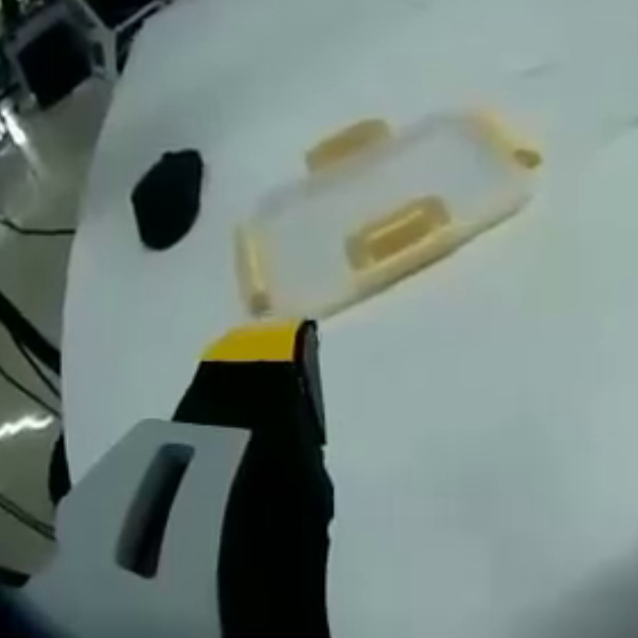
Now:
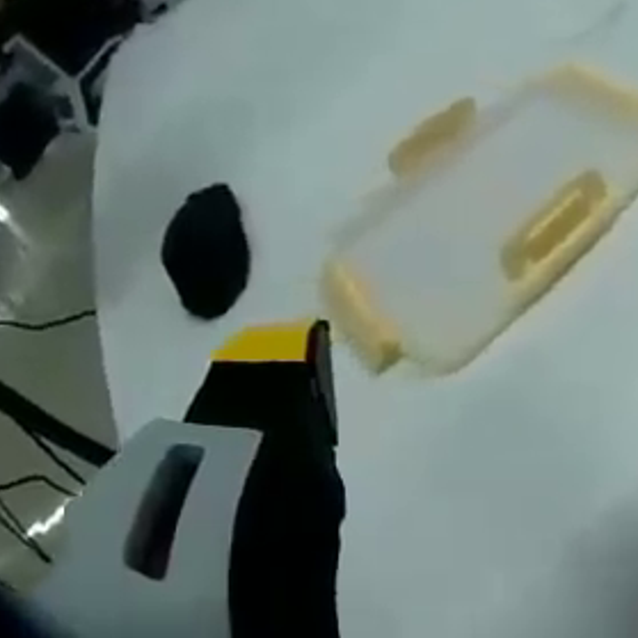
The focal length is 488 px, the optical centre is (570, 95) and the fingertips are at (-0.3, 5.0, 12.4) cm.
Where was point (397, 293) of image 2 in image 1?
[281, 260]
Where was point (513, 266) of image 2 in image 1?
[356, 258]
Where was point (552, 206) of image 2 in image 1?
[396, 217]
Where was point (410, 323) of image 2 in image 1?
[281, 284]
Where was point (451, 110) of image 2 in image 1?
[359, 127]
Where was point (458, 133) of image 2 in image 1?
[370, 146]
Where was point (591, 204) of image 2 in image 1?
[432, 224]
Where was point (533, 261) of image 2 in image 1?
[375, 259]
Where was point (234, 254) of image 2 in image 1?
[187, 206]
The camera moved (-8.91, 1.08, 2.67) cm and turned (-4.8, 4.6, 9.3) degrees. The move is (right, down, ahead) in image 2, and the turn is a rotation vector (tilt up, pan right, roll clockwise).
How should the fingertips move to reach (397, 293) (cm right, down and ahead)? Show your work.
Match in image 1: (281, 260)
Lens distortion: too large to triangulate
Depth ≈ 21.4 cm
Right of the camera ≈ -8.5 cm
Down from the camera ≈ 9.7 cm
From the fingertips = (right, down, depth) - fingertips = (-8.5, 9.7, 21.4) - (-0.3, 5.0, 12.4) = (-8.2, 4.7, 9.0) cm
Between the fingers? no
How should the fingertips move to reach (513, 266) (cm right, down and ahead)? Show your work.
Match in image 1: (356, 258)
Lens distortion: too large to triangulate
Depth ≈ 19.2 cm
Right of the camera ≈ -2.4 cm
Down from the camera ≈ 7.1 cm
From the fingertips = (right, down, depth) - fingertips = (-2.4, 7.1, 19.2) - (-0.3, 5.0, 12.4) = (-2.1, 2.1, 6.8) cm
Between the fingers? no
